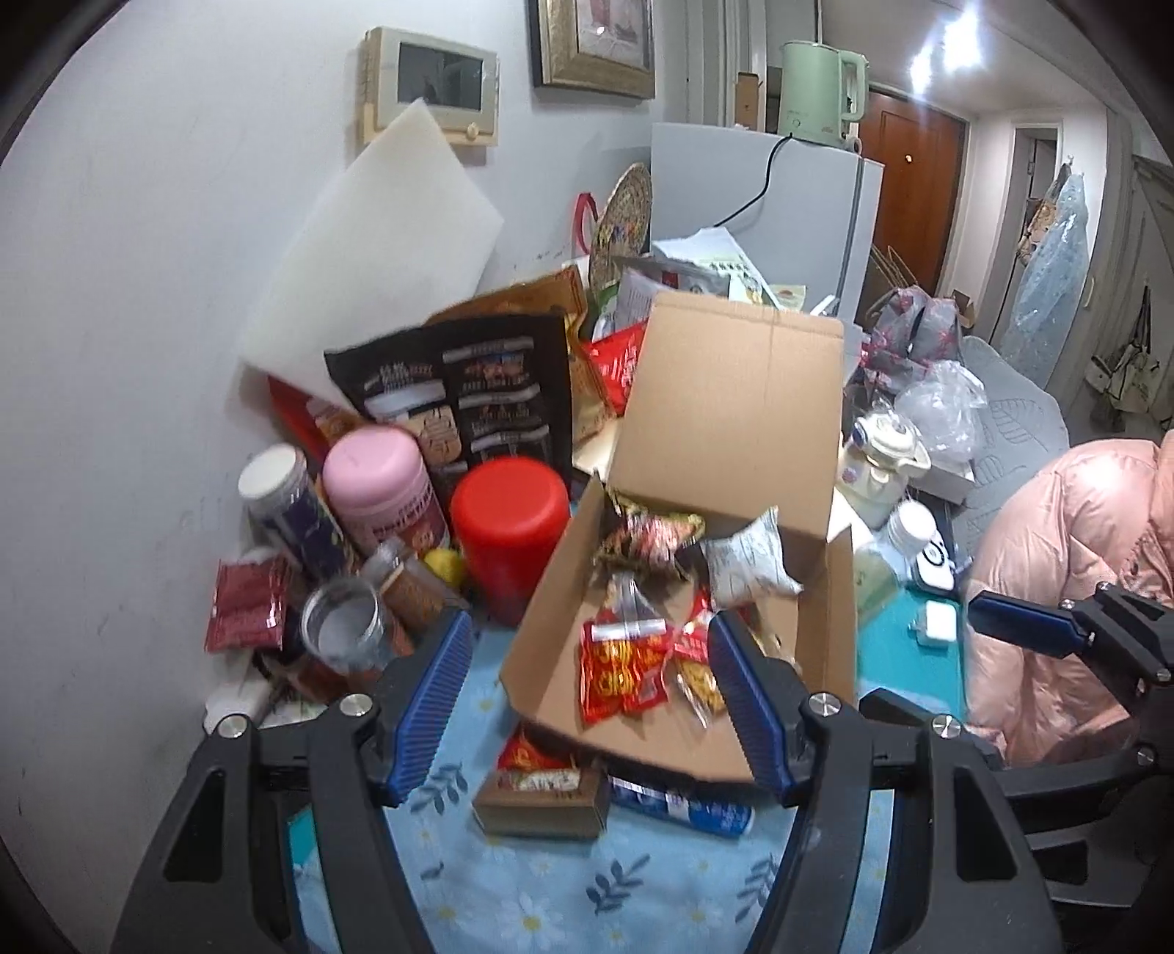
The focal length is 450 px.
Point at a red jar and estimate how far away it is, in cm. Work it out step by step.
Location: (511, 525)
Endpoints: (451, 507), (550, 556)
Apparent size = √((550 - 451)² + (556 - 507)²) = 110 px
Real size ≈ 9.0 cm
Distance = focal length · real size / apparent size = 450 · 9.0 / 110 = 36.8 cm
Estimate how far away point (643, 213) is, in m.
0.671
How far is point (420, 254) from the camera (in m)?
0.447
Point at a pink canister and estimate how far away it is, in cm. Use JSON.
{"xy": [382, 481], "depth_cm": 38.7}
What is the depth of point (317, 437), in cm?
42.2
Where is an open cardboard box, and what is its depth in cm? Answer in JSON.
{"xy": [558, 639], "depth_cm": 40.0}
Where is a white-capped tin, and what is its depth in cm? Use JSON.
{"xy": [283, 503], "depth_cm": 28.5}
